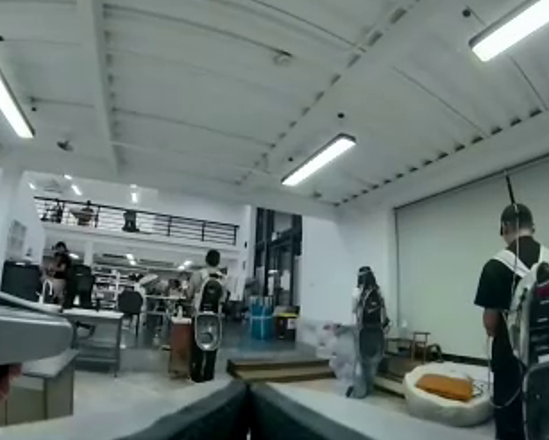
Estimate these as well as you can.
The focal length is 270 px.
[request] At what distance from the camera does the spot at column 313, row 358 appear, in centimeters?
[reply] 406.0 cm
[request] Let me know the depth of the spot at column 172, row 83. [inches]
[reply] 90.0 in
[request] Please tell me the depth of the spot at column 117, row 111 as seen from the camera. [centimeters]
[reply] 259.1 cm
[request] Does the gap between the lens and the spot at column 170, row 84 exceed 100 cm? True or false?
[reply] true
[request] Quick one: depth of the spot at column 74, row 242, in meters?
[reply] 5.559 m
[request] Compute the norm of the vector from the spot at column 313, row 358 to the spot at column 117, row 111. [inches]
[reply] 176.3 in
